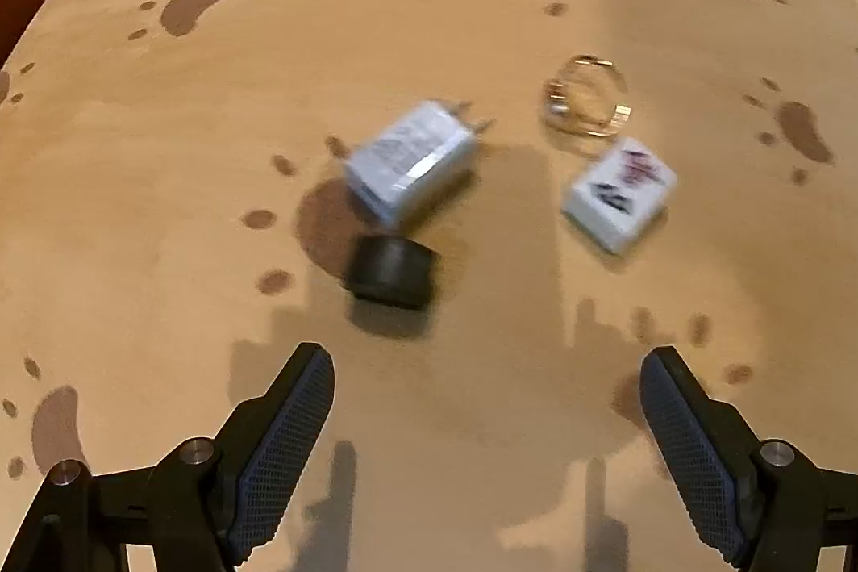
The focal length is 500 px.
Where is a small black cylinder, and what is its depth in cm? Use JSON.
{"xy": [393, 275], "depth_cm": 16.0}
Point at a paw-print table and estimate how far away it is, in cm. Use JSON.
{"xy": [484, 10], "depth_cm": 24.5}
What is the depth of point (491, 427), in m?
0.159
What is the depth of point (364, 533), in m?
0.138
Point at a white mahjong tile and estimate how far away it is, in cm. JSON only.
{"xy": [618, 192], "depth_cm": 18.3}
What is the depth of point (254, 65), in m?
0.216
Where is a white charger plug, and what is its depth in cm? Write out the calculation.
Position in the image: (413, 160)
Endpoints: (384, 130), (438, 192)
Apparent size = sqrt((438 - 384)**2 + (192 - 130)**2) = 82 px
Physical size ~ 3.1 cm
Distance = focal length * physical size / apparent size = 500 * 3.1 / 82 = 18.9 cm
